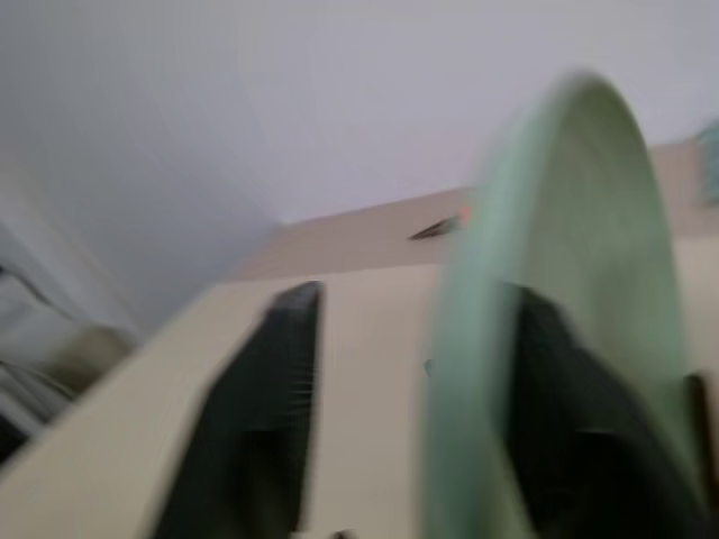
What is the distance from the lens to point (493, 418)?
0.238 feet

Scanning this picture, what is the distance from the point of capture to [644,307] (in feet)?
0.650

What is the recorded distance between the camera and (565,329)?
0.236 feet

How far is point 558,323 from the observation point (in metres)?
0.073

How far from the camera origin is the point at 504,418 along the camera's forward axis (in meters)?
0.073

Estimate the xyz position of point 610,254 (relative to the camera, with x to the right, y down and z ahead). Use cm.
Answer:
(10.7, -0.6, 18.3)

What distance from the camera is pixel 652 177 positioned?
0.181 m

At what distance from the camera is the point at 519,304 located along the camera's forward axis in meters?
0.077

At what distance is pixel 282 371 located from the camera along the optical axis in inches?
2.76

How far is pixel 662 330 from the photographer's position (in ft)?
0.657

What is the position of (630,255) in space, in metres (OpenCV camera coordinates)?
(0.121, -0.006, 0.191)

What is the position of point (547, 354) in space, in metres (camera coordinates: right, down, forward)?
(0.030, 0.013, 0.068)
